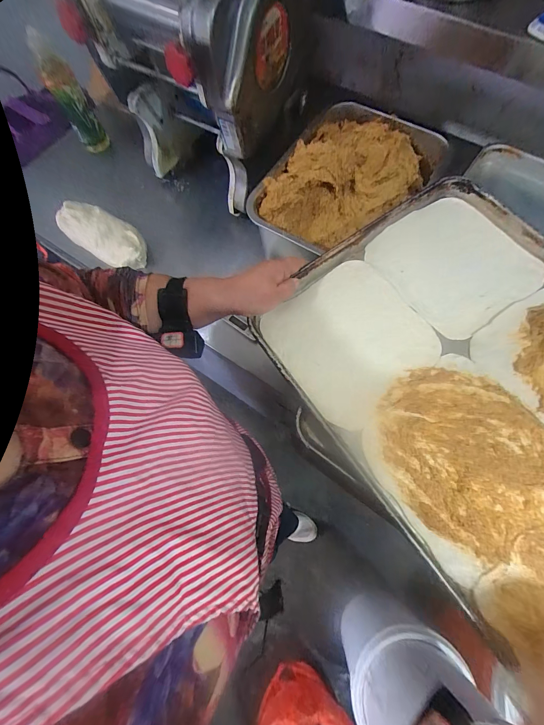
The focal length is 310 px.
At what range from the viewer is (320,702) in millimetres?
870

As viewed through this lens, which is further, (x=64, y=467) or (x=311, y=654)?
(x=311, y=654)

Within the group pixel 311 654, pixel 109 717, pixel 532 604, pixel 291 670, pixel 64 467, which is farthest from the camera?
pixel 311 654

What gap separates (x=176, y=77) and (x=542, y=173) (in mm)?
590

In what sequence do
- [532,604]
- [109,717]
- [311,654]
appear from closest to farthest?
[109,717] < [532,604] < [311,654]

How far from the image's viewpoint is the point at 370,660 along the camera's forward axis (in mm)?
782

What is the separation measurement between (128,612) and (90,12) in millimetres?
738

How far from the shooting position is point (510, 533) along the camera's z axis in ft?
1.076

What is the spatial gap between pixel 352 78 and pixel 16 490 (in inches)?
41.04

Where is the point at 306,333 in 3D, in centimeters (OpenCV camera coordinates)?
(4.8, -3.9, 41.8)

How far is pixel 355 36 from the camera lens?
1.767 feet

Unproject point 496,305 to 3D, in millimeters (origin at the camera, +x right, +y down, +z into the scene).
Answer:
(301, -77, 412)

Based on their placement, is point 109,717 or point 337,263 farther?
point 337,263

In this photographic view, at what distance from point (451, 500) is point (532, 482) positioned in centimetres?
9.2

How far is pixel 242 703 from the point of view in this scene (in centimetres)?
100.4

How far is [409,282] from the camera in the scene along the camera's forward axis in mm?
429

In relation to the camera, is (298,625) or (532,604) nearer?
(532,604)

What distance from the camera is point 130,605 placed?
0.167m

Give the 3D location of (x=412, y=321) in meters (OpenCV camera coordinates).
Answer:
(0.189, -0.054, 0.412)

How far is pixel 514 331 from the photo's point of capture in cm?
40.1

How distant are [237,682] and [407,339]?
4.304 ft

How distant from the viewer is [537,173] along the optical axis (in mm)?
502

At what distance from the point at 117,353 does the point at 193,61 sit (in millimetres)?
418
